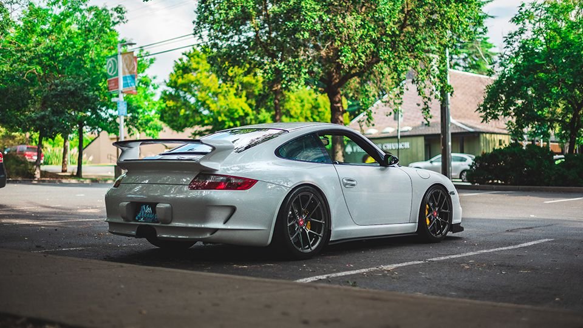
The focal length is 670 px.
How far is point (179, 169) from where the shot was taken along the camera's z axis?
21.3 feet

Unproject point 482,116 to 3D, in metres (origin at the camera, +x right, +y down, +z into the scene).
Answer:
(8.36, -2.06, 29.19)

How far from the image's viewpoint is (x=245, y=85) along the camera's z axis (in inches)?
2015

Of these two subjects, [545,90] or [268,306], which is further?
[545,90]

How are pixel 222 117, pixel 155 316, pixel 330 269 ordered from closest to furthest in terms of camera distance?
1. pixel 155 316
2. pixel 330 269
3. pixel 222 117

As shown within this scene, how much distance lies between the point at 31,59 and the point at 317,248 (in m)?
31.3

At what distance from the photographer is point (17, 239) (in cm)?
858

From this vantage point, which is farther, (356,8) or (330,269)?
(356,8)

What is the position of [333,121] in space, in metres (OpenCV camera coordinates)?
(1.75, -1.75, 27.72)

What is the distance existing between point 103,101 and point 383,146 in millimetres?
20443

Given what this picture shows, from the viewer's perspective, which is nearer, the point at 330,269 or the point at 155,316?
the point at 155,316

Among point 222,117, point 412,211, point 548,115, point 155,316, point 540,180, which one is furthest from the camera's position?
point 222,117

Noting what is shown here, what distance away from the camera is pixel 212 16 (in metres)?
25.7

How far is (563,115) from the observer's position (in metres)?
27.9

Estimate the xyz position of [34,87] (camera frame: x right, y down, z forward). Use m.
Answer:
(-13.48, -4.03, 34.94)

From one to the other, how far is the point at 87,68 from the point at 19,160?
6.30m

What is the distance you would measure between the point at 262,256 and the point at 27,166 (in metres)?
30.9

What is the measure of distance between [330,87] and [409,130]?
1985 centimetres

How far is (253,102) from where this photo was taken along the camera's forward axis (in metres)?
51.0

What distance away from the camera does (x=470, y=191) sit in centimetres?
2267

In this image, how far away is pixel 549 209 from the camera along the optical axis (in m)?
14.2

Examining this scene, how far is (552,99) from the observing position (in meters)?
26.9

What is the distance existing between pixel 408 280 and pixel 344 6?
66.0 ft
